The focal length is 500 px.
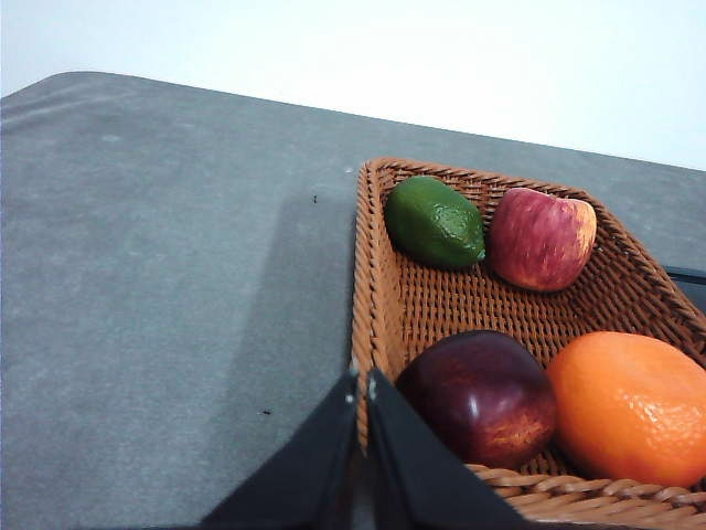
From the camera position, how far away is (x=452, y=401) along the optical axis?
199mm

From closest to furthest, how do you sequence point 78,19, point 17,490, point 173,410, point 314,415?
point 314,415
point 17,490
point 173,410
point 78,19

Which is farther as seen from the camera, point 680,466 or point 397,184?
point 397,184

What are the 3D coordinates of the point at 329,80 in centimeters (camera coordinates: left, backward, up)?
(5.1, -67.7, 24.8)

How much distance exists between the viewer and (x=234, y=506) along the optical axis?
0.07 meters

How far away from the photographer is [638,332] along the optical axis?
30.6 centimetres

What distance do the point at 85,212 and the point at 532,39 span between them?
56.3 cm

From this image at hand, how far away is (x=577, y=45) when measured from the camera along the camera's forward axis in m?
0.66

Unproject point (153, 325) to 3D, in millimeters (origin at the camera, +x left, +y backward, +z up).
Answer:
(124, -292, -35)

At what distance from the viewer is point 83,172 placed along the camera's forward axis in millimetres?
428

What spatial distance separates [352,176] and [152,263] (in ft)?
0.80

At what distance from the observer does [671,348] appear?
0.24 metres

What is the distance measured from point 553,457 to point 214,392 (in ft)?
0.56

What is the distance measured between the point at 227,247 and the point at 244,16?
396 mm

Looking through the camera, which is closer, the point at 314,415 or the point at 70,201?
the point at 314,415

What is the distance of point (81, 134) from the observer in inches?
19.46

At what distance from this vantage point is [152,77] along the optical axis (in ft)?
2.20

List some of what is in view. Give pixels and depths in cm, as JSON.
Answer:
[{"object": "orange", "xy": [631, 405], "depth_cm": 20.8}, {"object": "egg", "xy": [483, 396], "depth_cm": 19.7}]
